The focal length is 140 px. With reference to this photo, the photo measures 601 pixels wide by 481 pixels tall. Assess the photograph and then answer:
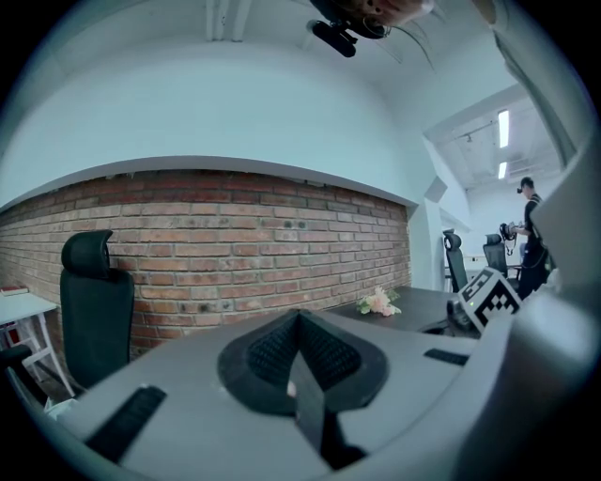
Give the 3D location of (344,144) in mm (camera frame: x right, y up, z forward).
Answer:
(243, 537, 681)

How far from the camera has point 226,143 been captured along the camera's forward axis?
0.444 meters

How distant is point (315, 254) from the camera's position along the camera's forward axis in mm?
702

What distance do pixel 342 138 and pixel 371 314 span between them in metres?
0.930

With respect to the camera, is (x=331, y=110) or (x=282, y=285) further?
(x=331, y=110)

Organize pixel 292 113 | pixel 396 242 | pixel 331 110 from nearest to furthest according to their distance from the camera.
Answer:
pixel 292 113 < pixel 331 110 < pixel 396 242

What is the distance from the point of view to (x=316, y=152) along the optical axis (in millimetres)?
600

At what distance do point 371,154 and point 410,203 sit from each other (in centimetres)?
56.3

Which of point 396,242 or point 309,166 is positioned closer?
point 309,166

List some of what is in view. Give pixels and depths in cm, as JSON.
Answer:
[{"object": "brick wall", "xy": [235, 245], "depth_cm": 55.6}]

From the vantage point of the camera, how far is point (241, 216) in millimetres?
578

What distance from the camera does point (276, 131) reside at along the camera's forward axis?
0.530 m

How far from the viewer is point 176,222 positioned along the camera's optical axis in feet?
1.530

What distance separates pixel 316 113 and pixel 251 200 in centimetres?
62.4

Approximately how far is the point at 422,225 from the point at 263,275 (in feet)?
4.148

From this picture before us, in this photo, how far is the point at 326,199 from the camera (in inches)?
29.93

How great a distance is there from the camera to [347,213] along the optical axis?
2.658 ft

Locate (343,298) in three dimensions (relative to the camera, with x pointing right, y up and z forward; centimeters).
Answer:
(23.8, -32.2, 73.9)
